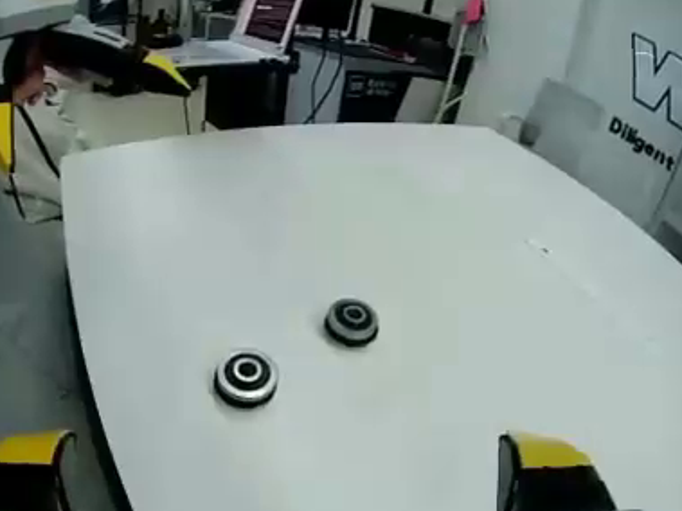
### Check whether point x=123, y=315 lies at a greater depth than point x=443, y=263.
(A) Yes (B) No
B

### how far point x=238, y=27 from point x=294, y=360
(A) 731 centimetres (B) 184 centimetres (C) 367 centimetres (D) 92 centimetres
D

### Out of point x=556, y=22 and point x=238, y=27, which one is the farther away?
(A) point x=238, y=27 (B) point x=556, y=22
B

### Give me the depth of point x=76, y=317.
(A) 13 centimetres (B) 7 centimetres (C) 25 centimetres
C

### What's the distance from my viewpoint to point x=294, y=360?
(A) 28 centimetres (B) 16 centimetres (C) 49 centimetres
A

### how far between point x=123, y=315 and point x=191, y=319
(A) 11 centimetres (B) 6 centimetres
B

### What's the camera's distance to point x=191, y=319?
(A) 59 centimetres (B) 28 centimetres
B

